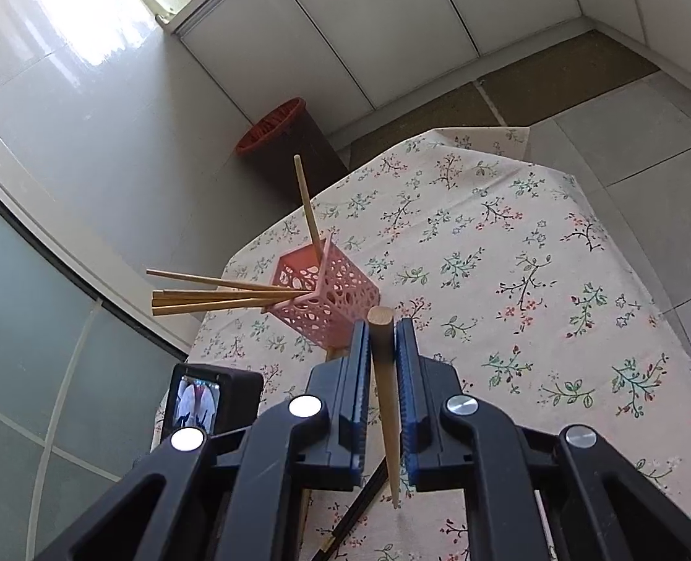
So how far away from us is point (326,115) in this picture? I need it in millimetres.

1242 millimetres

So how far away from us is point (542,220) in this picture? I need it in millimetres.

351 millimetres

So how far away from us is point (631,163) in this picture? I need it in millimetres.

583 millimetres

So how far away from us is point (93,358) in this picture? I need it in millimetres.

492 millimetres

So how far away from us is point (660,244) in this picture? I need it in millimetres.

475 millimetres

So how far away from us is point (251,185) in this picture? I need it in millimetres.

1176 millimetres

